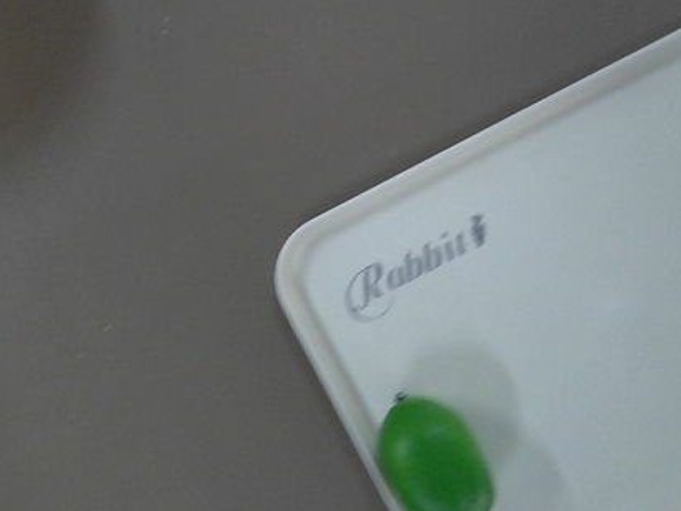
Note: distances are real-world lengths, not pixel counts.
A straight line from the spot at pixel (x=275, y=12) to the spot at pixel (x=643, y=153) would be 215 mm long.
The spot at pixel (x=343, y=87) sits 428 mm from the camera.
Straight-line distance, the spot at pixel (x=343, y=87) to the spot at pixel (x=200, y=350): 166 mm.
